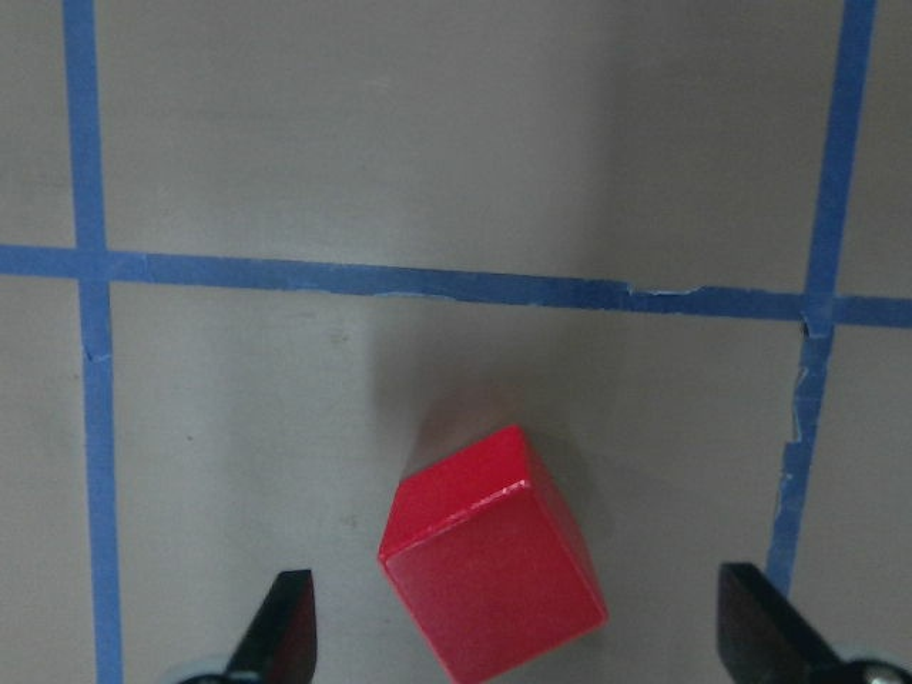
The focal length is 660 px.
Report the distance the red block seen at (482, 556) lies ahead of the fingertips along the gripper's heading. 2 centimeters
